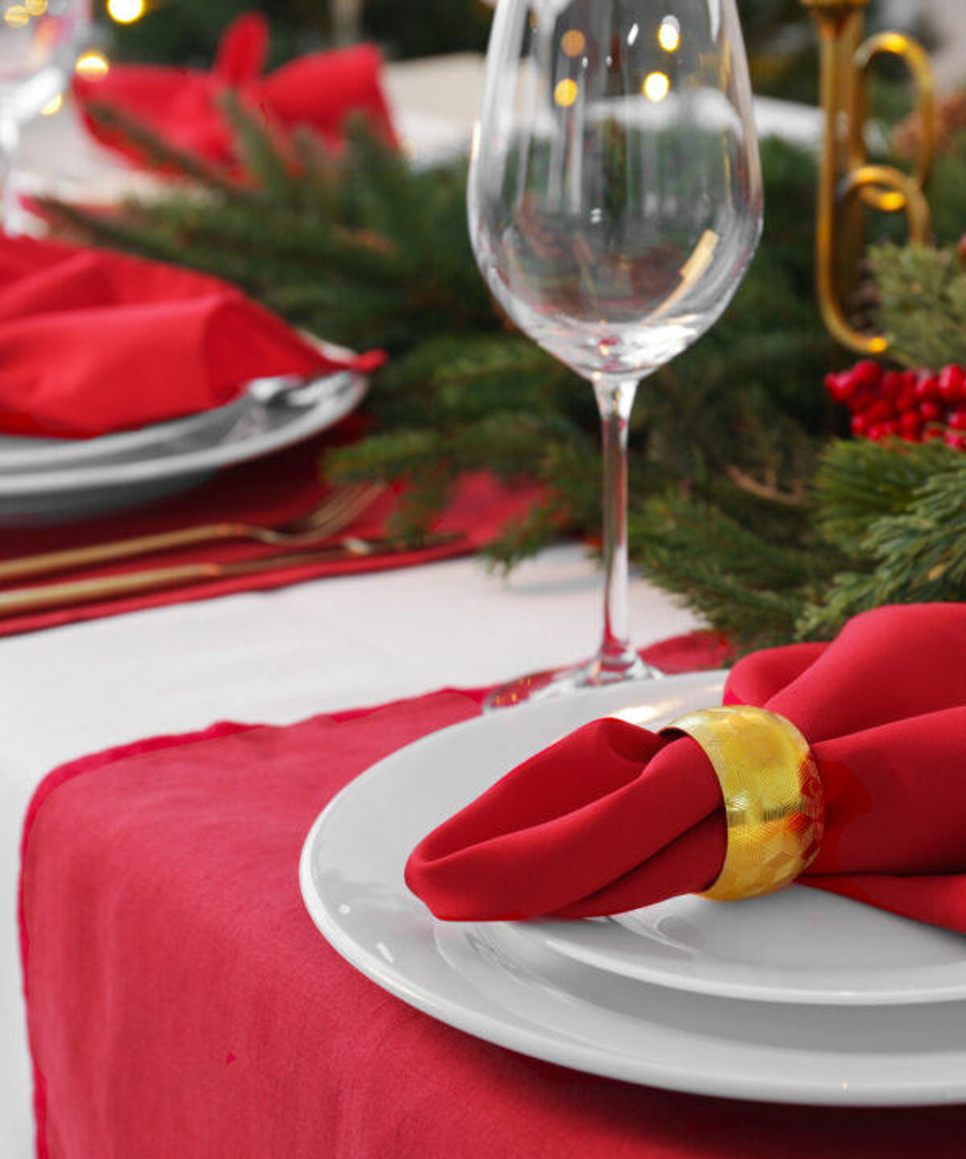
what depth is the wine glass stem located at (614, 525) at
Seen from the camera, the wine glass stem located at (614, 525) lies at a depth of 75.6 centimeters.

Can you estimate how far the wine glass stem located at (614, 525) is from the wine glass base located at (567, 683)?
The Euclidean distance from the wine glass base located at (567, 683) to the wine glass stem located at (614, 525) measures 5.6 centimeters.

What's the distance to the gold napkin ring located at (760, 797) from the camera position?
Looking through the camera, the gold napkin ring located at (760, 797) is about 58.0 centimeters away.

real length of the wine glass stem located at (614, 525)?
Along its longest axis, the wine glass stem located at (614, 525) measures 9.1 centimeters.

